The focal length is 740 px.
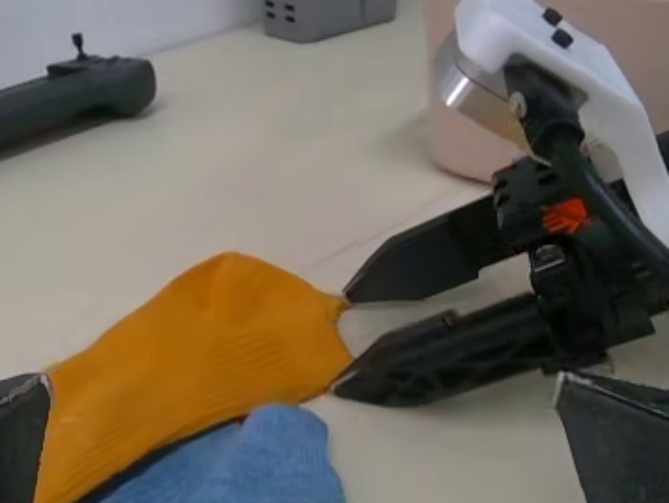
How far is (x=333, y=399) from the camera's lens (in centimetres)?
25.5

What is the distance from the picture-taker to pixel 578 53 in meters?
0.205

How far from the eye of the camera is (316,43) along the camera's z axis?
2.354 feet

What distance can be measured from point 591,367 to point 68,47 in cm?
56.6

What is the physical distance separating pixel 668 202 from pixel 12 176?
1.303 ft

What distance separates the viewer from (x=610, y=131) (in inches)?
8.18

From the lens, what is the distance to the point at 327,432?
0.233m

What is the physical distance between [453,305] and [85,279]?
0.560 ft

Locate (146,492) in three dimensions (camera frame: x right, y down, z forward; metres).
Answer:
(-0.056, 0.072, 0.209)

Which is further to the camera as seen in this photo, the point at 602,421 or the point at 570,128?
the point at 570,128

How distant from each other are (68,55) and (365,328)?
483 mm

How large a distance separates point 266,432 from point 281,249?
14.1 centimetres

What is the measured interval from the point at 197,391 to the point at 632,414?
7.36 inches

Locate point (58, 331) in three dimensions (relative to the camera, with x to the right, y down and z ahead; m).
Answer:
(-0.118, 0.034, 0.302)

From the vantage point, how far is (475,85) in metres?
0.210

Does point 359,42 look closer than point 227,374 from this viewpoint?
No

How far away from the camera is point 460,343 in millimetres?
236

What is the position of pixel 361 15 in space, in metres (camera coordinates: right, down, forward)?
(0.024, -0.228, 0.751)

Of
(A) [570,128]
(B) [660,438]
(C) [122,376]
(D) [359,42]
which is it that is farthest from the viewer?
(D) [359,42]

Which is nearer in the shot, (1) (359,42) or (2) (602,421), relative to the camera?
(2) (602,421)

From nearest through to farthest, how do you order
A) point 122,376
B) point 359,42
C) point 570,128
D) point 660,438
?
point 660,438
point 570,128
point 122,376
point 359,42

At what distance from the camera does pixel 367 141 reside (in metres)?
0.482

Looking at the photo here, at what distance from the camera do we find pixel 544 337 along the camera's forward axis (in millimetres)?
229
